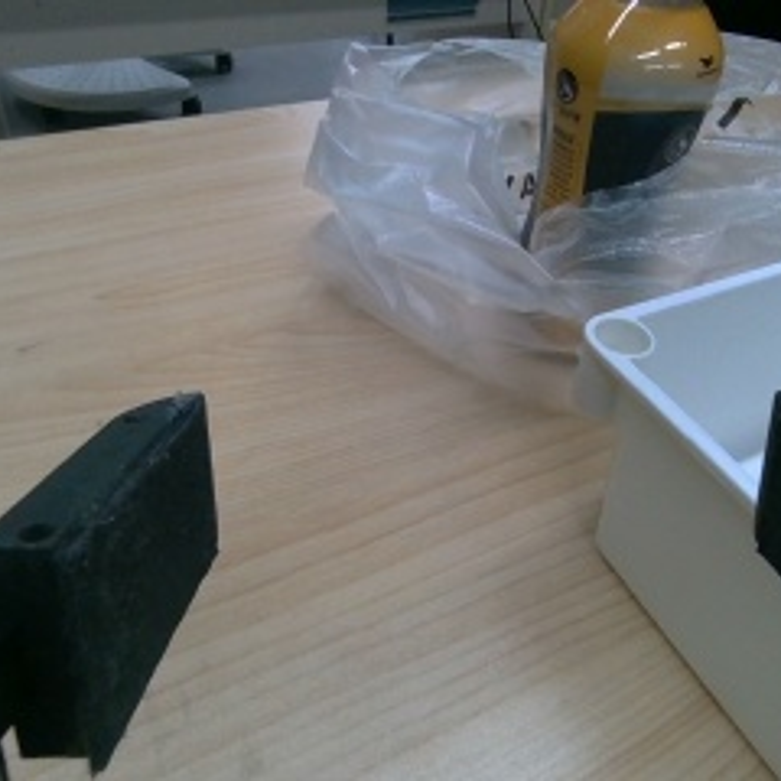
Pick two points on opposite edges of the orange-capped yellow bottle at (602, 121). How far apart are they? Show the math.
Physical span ≈ 5.1 cm
Opposite edges: (544, 114), (696, 134)
Apparent span = √((696 - 544)² + (134 - 114)²) = 153 px
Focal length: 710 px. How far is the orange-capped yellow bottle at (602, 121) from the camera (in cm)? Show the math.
Distance = focal length · physical span / apparent span = 710 · 5.1 / 153 = 23.7 cm
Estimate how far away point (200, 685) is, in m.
0.192
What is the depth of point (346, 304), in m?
0.324
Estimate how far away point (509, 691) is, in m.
0.196
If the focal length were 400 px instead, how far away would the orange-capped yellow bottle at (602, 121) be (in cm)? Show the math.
Distance = focal length · physical span / apparent span = 400 · 5.1 / 153 = 13.3 cm
